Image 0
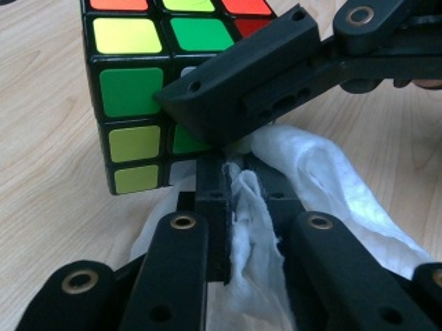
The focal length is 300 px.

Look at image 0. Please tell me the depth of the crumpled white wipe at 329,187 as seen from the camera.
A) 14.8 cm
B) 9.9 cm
B
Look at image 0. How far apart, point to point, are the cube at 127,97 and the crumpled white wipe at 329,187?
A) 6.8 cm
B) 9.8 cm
A
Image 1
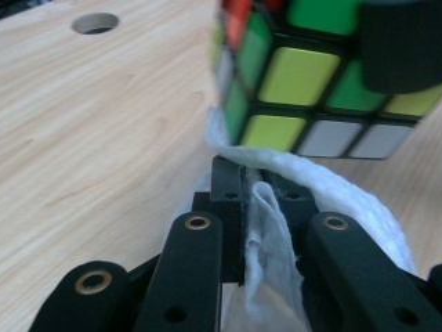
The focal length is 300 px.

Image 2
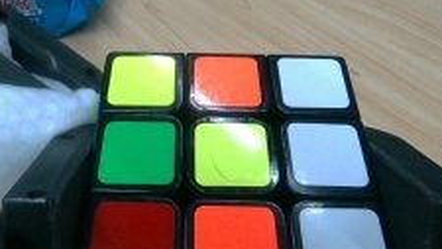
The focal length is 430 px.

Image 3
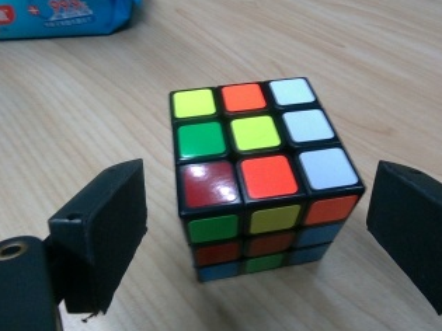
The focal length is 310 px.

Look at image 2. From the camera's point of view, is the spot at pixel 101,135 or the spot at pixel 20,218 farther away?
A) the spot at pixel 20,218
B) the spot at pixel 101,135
B
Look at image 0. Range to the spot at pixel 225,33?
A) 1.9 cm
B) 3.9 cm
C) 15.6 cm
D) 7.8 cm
D
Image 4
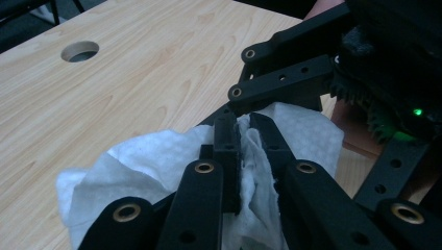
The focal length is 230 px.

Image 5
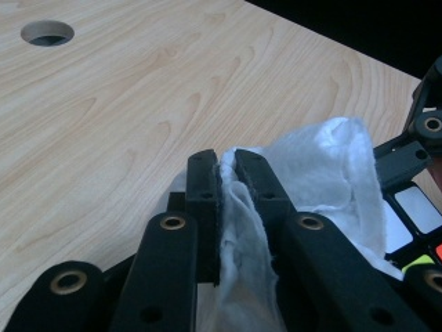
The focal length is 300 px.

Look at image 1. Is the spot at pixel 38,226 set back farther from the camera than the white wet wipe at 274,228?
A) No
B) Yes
B
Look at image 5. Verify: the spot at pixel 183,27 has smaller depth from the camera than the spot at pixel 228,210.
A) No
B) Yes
A
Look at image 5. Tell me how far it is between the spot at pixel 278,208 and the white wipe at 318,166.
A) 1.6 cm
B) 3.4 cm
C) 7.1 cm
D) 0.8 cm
B
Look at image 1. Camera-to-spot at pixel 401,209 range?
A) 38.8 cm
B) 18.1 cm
B
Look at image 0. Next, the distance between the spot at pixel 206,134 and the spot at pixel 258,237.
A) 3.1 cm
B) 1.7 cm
A
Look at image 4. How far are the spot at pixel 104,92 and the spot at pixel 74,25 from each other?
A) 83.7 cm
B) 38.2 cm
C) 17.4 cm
C
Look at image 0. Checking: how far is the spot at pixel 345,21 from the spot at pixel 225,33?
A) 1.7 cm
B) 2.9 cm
B
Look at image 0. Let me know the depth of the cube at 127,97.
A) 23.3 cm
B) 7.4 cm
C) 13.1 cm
B
